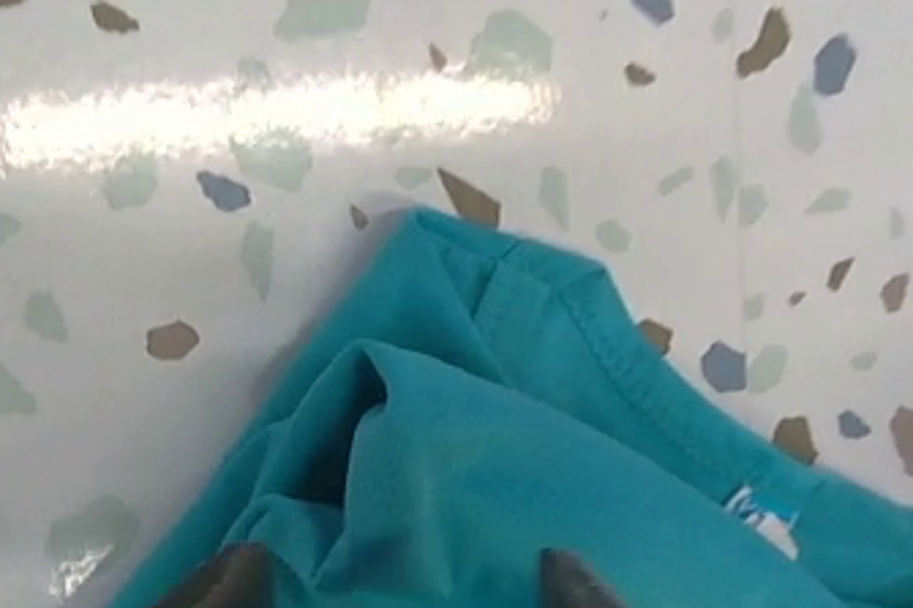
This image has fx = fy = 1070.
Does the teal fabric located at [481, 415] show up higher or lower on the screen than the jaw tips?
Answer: The teal fabric located at [481, 415] is higher in the camera image.
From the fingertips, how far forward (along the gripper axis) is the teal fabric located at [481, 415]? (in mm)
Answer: Roughly 42 mm.
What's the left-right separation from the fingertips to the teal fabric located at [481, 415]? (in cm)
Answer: Something like 1.2 cm to the right.
